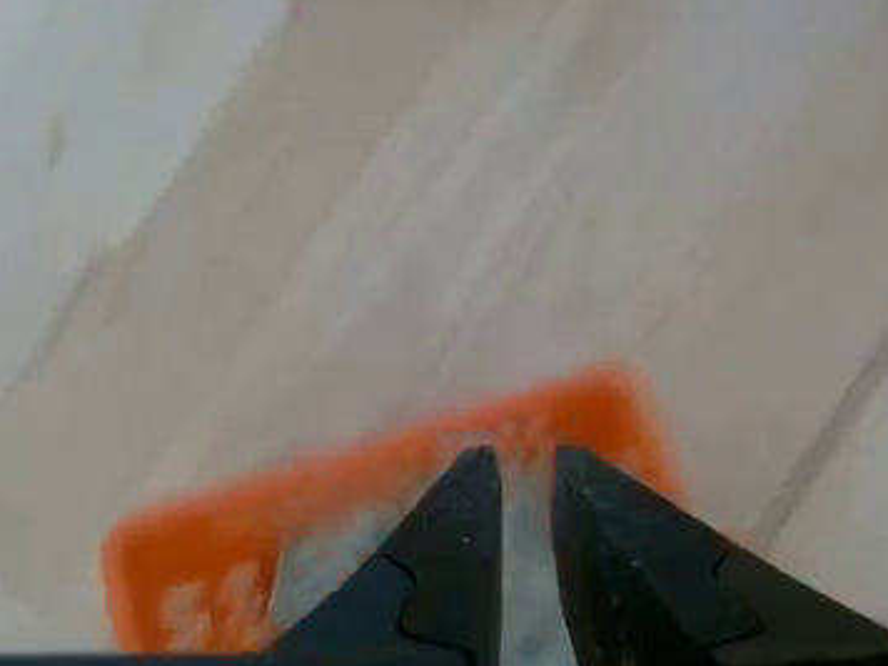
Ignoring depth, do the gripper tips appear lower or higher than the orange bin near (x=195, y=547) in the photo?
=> higher
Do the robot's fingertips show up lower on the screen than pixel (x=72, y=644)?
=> no
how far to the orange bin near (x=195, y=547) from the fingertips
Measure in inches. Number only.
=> 3.8
